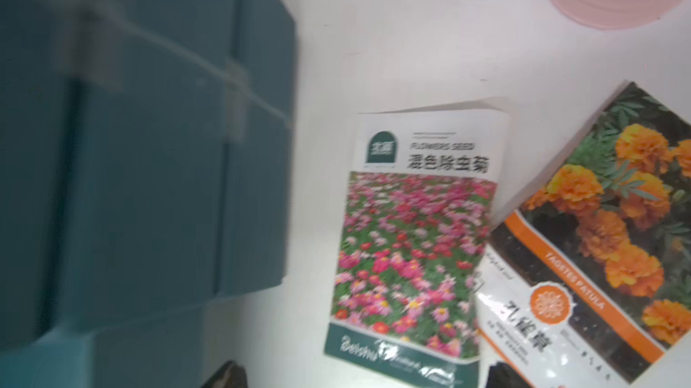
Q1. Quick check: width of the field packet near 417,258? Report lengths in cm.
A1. ~9.6cm

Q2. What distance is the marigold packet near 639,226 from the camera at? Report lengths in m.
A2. ~0.182m

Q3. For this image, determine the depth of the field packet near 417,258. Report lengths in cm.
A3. ~20.3cm

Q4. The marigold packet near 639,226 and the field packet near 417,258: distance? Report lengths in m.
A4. ~0.131m

